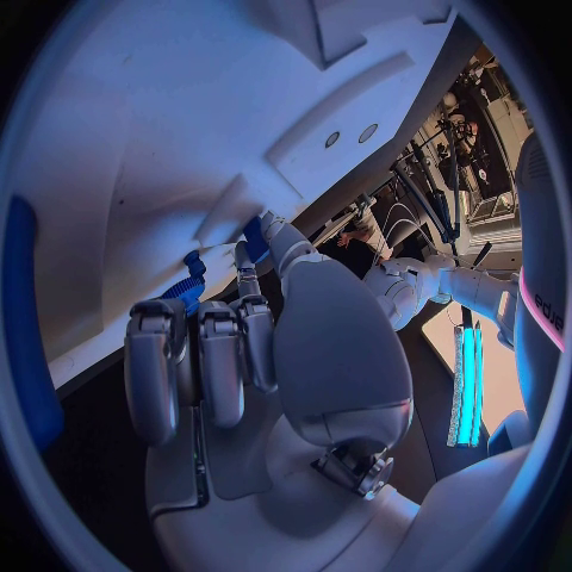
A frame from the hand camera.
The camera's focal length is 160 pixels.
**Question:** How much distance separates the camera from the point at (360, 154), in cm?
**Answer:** 15.2 centimetres

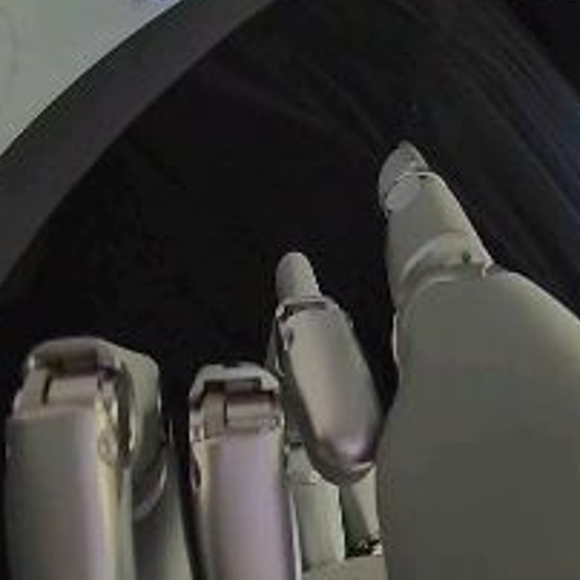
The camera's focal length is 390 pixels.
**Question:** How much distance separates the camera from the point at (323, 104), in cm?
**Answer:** 91.3 centimetres

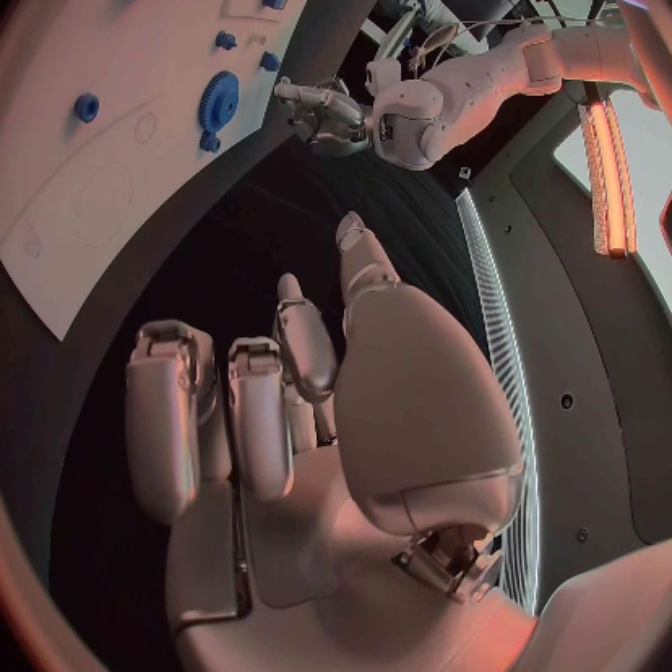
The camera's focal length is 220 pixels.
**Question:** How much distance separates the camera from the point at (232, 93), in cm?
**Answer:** 16.9 centimetres

